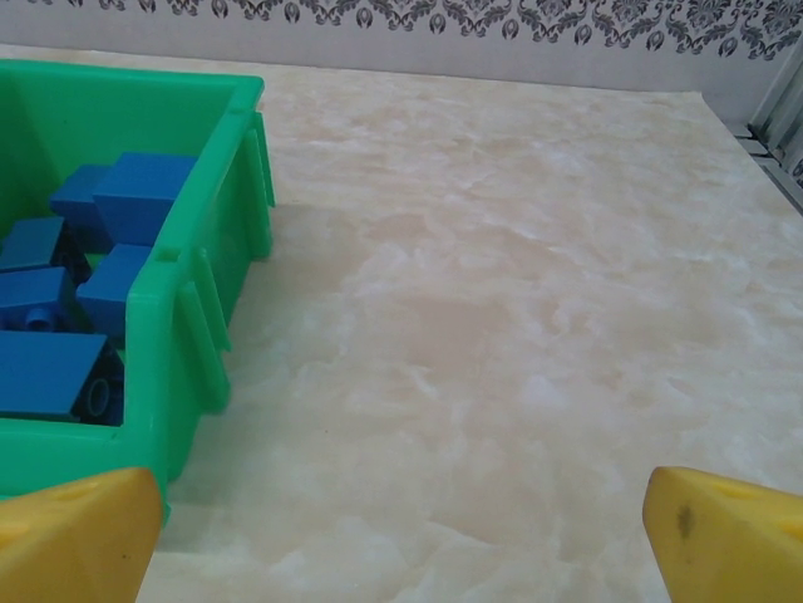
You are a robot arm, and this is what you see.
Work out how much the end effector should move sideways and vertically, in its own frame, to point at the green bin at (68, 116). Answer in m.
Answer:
0.153m left / 0.054m up.
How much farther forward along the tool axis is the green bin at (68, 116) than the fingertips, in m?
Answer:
0.172m.
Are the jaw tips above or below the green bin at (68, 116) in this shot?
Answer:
Below.
